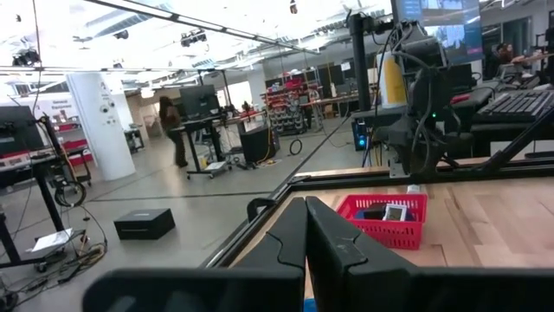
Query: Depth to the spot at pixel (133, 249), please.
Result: Close to 260 cm.
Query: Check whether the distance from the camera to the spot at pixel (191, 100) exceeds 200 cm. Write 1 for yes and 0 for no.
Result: 1
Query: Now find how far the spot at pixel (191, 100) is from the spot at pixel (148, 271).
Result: They're about 443 cm apart.
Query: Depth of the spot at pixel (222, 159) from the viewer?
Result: About 497 cm.
